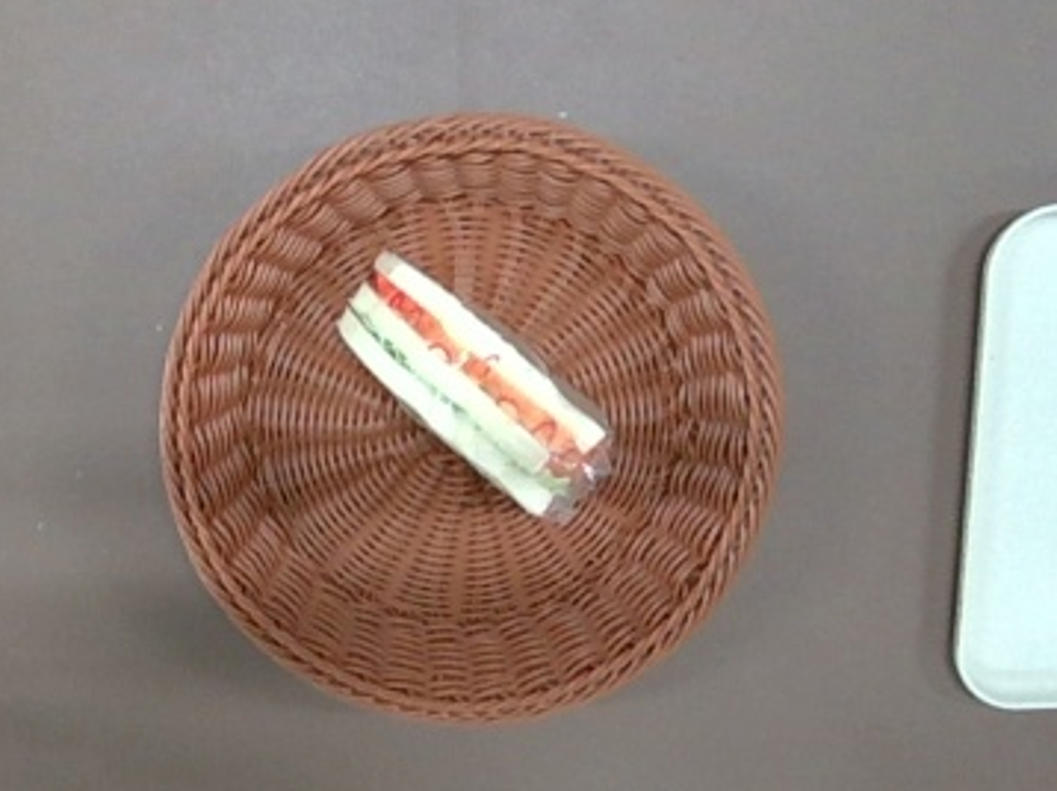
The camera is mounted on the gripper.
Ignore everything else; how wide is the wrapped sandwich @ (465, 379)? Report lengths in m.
Measured across, the wrapped sandwich @ (465, 379) comes to 0.053 m.
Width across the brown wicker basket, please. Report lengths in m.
From the image, the width of the brown wicker basket is estimated at 0.290 m.
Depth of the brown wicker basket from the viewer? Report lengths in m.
Along the camera's viewing axis, the brown wicker basket is 0.598 m out.
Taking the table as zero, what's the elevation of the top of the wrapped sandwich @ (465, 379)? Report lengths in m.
The top of the wrapped sandwich @ (465, 379) is 0.123 m above the table.
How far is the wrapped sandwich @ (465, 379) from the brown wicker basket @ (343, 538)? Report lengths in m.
Straight-line distance, the wrapped sandwich @ (465, 379) to the brown wicker basket @ (343, 538): 0.135 m.
